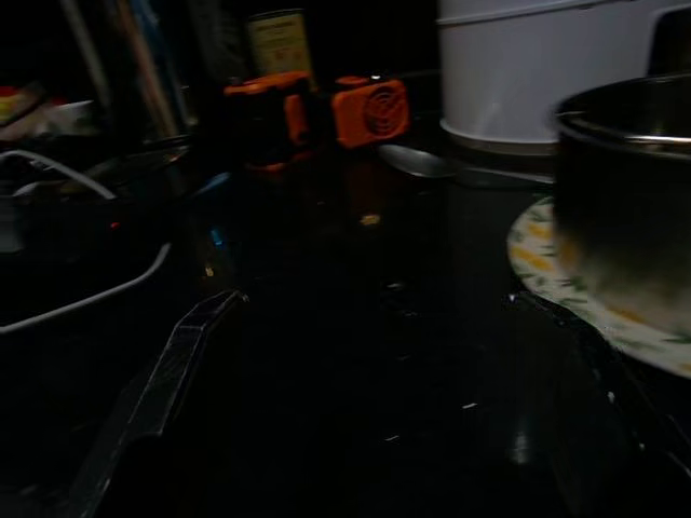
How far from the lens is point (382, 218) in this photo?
0.308 m

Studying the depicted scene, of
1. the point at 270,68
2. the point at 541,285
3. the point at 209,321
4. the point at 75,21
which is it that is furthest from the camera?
the point at 270,68

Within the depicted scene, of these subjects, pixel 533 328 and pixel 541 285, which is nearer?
pixel 533 328

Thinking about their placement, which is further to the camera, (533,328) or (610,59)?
(610,59)

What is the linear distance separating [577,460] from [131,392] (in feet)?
0.245

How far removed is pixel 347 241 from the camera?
28.6 centimetres

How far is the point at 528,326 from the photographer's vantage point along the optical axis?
0.097 m

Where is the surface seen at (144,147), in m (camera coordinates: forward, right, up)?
(0.455, -0.210, 0.110)

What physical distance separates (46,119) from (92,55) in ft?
0.634

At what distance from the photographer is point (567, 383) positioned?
79 millimetres

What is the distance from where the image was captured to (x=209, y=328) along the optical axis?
0.271 feet

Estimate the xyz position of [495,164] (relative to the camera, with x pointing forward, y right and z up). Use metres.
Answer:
(0.366, 0.121, 0.074)

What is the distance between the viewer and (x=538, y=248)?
0.225 m

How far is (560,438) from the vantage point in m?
0.080

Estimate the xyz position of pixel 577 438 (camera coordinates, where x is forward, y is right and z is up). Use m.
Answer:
(0.075, 0.039, -0.031)

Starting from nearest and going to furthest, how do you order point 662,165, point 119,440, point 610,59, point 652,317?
point 119,440 → point 662,165 → point 652,317 → point 610,59

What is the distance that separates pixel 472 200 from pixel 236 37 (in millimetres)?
328

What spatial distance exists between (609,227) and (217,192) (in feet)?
1.111

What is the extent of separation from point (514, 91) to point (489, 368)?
0.270m

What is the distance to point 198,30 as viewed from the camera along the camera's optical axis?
17.08 inches

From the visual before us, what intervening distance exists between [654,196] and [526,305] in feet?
0.281

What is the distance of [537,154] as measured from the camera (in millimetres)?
367

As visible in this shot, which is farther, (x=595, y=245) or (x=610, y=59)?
(x=610, y=59)
